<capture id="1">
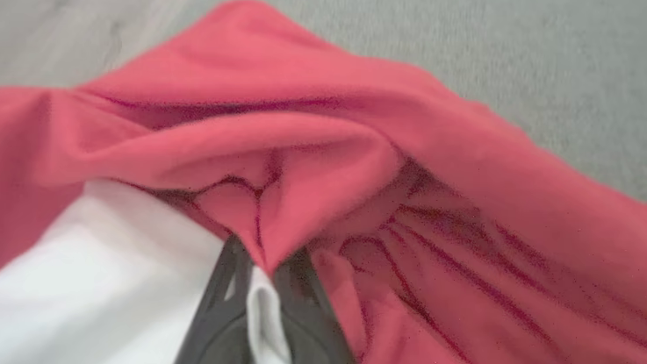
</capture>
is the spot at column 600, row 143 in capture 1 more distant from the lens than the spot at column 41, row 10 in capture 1 No
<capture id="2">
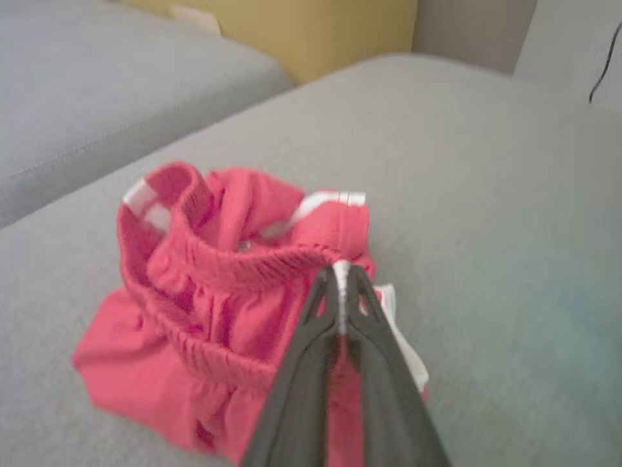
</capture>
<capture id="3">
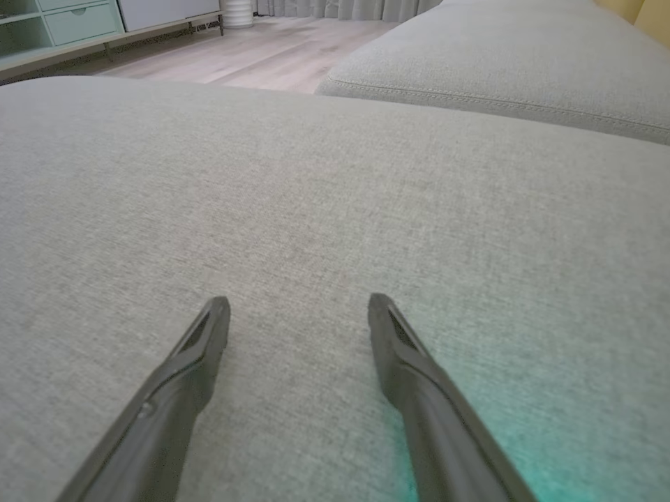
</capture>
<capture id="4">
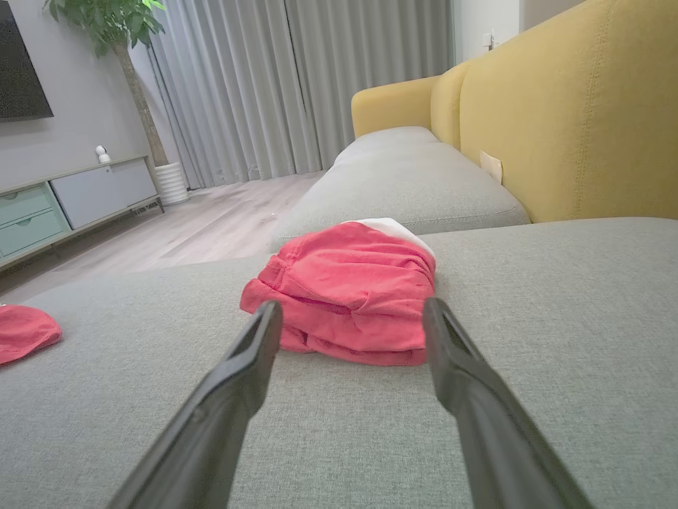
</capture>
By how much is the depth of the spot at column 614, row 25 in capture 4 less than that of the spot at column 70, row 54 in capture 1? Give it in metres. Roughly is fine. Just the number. 0.30
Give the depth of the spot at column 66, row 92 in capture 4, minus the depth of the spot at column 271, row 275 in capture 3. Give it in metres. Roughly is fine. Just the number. 2.66
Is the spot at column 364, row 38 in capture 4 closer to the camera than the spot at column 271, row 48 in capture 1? No
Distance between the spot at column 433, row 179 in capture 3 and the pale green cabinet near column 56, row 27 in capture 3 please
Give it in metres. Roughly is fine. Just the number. 2.33
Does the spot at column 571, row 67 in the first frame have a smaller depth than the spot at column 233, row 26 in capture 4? Yes
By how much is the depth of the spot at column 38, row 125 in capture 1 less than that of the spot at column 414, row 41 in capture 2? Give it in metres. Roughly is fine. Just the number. 0.66
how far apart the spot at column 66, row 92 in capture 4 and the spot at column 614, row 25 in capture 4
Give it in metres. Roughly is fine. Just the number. 3.54
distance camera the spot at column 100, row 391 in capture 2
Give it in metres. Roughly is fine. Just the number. 0.17
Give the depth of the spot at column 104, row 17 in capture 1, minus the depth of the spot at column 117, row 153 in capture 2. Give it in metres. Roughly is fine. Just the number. 0.36
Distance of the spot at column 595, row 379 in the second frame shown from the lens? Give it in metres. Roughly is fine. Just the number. 0.19
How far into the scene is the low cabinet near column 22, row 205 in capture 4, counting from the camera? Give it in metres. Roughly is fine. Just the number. 1.97
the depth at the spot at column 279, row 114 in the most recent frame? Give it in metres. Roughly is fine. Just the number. 3.84
